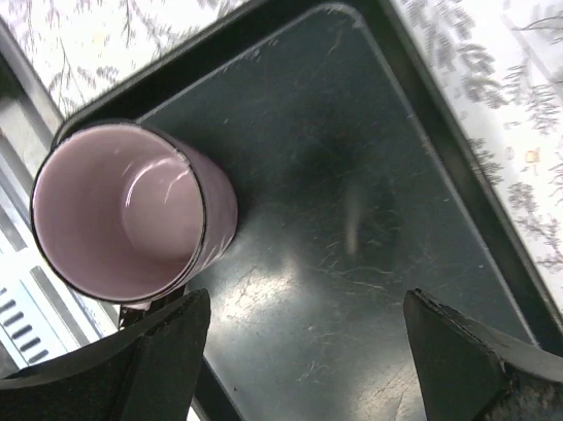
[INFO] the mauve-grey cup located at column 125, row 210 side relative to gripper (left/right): left
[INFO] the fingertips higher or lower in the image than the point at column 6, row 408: higher
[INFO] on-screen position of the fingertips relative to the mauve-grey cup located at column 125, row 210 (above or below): below
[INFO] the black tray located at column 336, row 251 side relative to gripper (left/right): right
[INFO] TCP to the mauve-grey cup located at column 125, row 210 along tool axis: 11.0 cm
